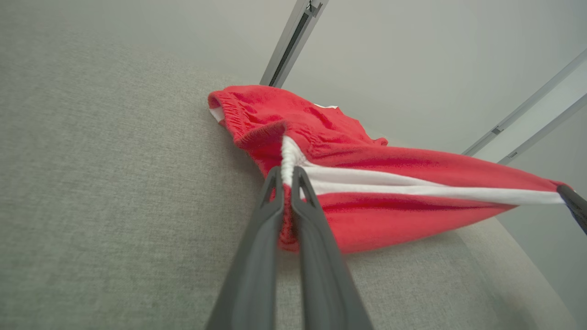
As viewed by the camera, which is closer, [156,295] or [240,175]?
[156,295]

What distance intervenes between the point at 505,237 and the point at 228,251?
0.504 m

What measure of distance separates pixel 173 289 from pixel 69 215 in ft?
0.224

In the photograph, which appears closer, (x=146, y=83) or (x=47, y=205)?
(x=47, y=205)

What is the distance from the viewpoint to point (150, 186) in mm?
146

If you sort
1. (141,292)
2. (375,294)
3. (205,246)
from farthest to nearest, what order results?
1. (375,294)
2. (205,246)
3. (141,292)

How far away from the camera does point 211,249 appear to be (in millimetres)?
137

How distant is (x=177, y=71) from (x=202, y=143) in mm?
131

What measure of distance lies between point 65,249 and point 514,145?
1405mm

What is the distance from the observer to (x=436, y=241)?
10.39 inches

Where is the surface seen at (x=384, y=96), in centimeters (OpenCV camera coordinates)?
(32.1, -21.9, 78.5)

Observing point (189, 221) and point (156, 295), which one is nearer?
point (156, 295)

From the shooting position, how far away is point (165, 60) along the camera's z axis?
0.275 meters

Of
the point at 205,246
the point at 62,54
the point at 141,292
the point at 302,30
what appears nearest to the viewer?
the point at 141,292

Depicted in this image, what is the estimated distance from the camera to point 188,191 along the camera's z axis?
0.513 feet

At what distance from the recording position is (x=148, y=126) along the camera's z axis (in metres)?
0.180

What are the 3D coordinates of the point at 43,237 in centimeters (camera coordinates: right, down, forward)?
(-12.2, 3.9, 10.3)

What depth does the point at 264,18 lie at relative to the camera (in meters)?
0.559

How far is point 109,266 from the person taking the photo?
4.28 inches

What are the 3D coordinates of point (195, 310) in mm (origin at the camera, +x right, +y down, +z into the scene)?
(-50, 79, 114)

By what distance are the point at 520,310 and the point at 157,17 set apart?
82.9 cm

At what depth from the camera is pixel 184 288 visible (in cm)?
11.8

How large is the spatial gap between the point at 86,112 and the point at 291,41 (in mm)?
566
